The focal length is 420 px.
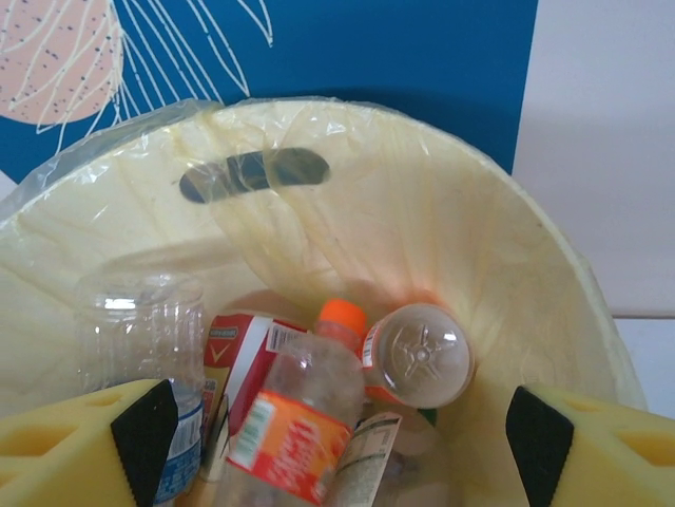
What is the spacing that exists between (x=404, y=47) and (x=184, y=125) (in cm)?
12.2

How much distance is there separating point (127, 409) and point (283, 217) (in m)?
0.190

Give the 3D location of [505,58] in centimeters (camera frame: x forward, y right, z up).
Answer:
(21.5, 8.9, 10.2)

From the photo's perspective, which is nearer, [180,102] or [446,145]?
[446,145]

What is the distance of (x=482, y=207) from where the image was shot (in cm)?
16.1

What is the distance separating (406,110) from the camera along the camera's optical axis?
24.9 cm

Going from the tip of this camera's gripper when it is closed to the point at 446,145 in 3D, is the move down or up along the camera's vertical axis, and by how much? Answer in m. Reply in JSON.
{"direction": "up", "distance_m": 0.076}

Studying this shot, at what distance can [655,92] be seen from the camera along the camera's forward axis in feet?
0.715

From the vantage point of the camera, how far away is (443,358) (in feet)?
0.770

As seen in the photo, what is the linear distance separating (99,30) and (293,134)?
0.135 m

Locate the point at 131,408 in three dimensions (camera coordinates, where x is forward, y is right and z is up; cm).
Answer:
(7.7, -3.8, -2.9)

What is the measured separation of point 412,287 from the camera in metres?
0.261

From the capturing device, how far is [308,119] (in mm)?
198

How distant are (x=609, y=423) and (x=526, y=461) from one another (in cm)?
2.2

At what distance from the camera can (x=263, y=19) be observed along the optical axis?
21.7 centimetres

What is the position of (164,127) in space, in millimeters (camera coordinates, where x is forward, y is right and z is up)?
(209, -87, 64)

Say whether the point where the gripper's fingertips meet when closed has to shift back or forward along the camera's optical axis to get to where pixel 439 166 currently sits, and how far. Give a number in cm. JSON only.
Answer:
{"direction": "forward", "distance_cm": 7.8}

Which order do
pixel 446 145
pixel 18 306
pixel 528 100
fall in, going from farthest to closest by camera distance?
pixel 528 100 → pixel 18 306 → pixel 446 145

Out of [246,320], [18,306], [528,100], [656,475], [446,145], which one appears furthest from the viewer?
[246,320]

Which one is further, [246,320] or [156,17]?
[246,320]

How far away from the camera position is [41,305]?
21.5cm

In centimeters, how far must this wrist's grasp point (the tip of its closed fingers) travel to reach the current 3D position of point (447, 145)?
11.0

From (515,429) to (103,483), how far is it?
82 millimetres

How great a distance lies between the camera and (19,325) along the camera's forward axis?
0.679 ft

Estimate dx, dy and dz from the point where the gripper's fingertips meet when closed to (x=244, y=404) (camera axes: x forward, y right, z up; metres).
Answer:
(0.162, -0.058, -0.060)

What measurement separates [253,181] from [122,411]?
0.582 feet

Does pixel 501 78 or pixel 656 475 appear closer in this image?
pixel 656 475
